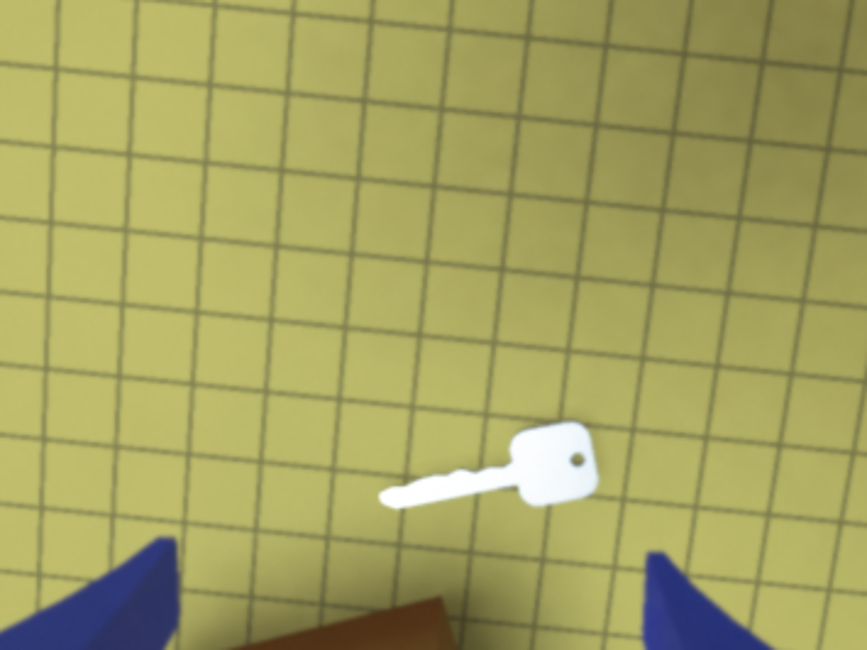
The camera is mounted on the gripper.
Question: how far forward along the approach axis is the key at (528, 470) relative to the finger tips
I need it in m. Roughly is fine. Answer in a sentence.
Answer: Along the tool axis, the key at (528, 470) sits beyond the tool tip by 0.11 meters.

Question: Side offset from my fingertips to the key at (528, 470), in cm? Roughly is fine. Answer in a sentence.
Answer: Relative to the jaws, the side-to-side position of the key at (528, 470) is 2 centimeters to the right.

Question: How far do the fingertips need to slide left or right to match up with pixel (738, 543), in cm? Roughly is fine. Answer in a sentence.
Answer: For the fingers to line up with pixel (738, 543), the hand should shift 7 centimeters to the right.

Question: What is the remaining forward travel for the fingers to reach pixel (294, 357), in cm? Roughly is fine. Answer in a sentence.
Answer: Ignoring sideways offset, pixel (294, 357) is ahead of the fingertips along the gripper's axis by 12 centimeters.

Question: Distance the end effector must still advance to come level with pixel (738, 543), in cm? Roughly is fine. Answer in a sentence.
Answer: Projected onto the approach axis, the distance from the fingertips to pixel (738, 543) comes to 12 centimeters.

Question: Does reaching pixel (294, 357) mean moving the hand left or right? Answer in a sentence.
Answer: Horizontally, pixel (294, 357) is offset from the gripper to the left.

